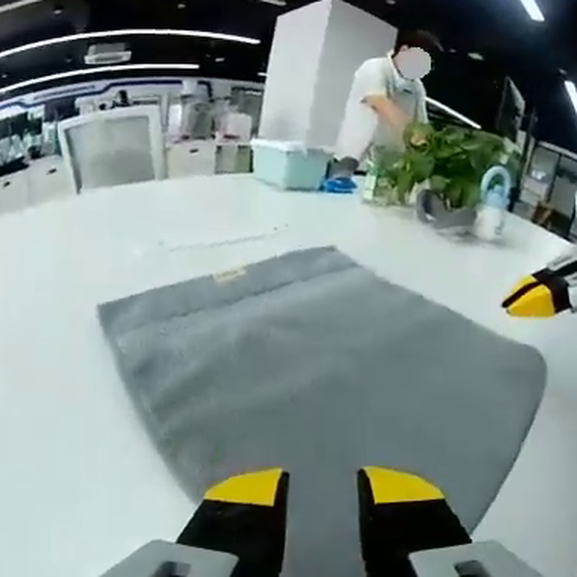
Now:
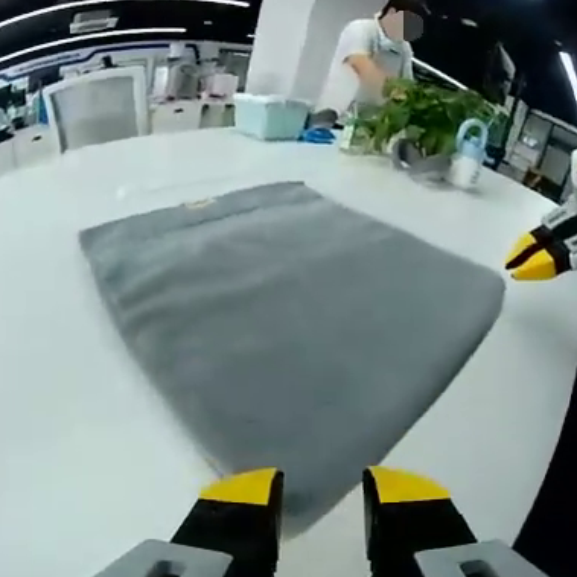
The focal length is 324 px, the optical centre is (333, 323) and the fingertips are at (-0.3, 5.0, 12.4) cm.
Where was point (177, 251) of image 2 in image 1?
[206, 336]
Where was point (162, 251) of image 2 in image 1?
[190, 336]
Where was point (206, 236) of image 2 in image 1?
[237, 316]
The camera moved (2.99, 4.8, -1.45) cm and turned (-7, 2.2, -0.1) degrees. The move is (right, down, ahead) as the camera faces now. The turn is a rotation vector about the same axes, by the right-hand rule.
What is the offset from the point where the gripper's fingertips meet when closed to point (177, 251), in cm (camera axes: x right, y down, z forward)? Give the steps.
Same point in image 1: (206, 336)
Lens distortion: too large to triangulate
Depth ≈ 27.8 cm
Right of the camera ≈ -14.9 cm
Down from the camera ≈ -6.9 cm
From the fingertips = (right, down, depth) - fingertips = (-14.9, -6.9, 27.8) - (-0.3, 5.0, 12.4) = (-14.6, -11.9, 15.4) cm
Between the fingers? no
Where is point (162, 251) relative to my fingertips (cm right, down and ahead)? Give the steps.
Same point in image 1: (190, 336)
Lens distortion: too large to triangulate
Depth ≈ 27.4 cm
Right of the camera ≈ -16.5 cm
Down from the camera ≈ -6.9 cm
From the fingertips = (right, down, depth) - fingertips = (-16.5, -6.9, 27.4) - (-0.3, 5.0, 12.4) = (-16.2, -11.9, 15.0) cm
Between the fingers? no
